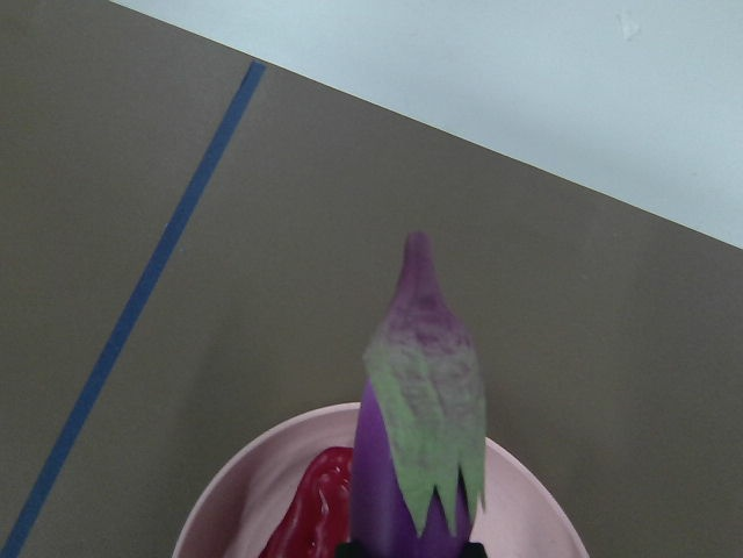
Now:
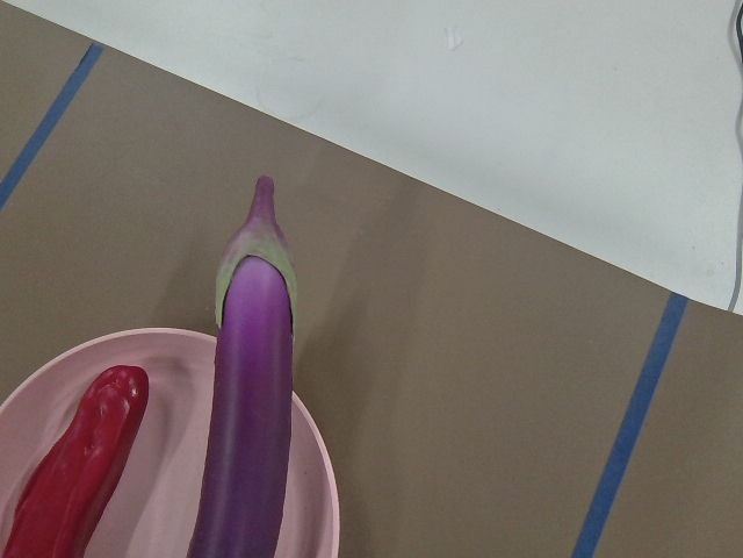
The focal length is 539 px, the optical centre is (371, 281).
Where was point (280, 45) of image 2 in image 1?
[430, 44]
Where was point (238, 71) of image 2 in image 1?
[385, 76]
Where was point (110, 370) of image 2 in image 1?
[325, 453]
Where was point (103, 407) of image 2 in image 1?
[323, 500]
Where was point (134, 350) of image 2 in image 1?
[342, 425]
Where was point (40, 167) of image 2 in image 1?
[207, 208]
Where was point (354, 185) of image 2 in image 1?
[575, 220]
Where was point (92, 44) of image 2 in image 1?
[252, 62]
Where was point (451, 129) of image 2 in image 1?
[638, 134]
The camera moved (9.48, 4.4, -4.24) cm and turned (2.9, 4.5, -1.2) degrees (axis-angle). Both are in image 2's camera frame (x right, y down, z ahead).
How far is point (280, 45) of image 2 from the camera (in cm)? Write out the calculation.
Match in image 1: (430, 44)
Lens distortion: small
With the camera's turn undone = (430, 44) rotated by (-2.9, -4.5, 1.2) degrees = (391, 78)
Parallax in x = 391 − 280 = 111 px
Pixels from centre = 391 − 371 = 20 px
Depth = (focal length × move right − pixels from centre × move ahead) ÷ parallax = (539 × 9.48 − 20 × (-4.24)) ÷ 111 = (5109.72 − (-84.8)) ÷ 111 = 5194.52 ÷ 111 = 46.8 cm
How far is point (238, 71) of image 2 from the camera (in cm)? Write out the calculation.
Match in image 1: (385, 76)
Lens distortion: small
With the camera's turn undone = (385, 76) rotated by (-2.9, -4.5, 1.2) degrees = (347, 106)
Parallax in x = 347 − 238 = 109 px
Pixels from centre = 347 − 371 = -24 px
Depth = (focal length × move right − pixels from centre × move ahead) ÷ parallax = (539 × 9.48 − (-24) × (-4.24)) ÷ 109 = (5109.72 − 101.76) ÷ 109 = 5007.96 ÷ 109 = 45.9 cm
